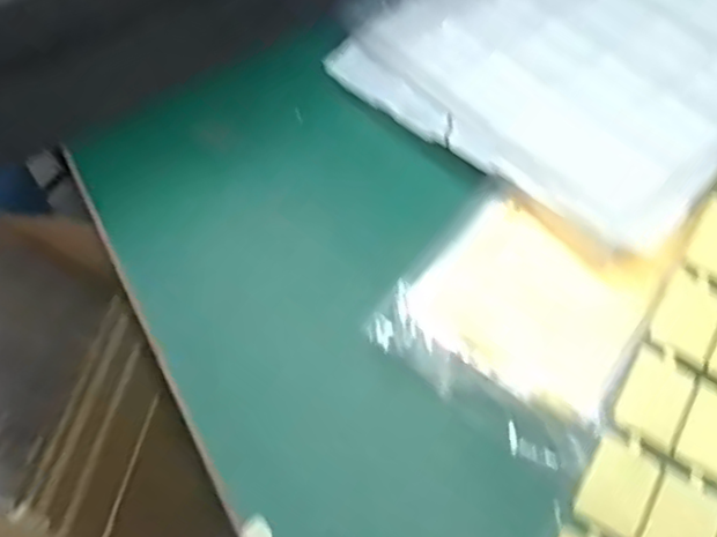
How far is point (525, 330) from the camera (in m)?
0.345
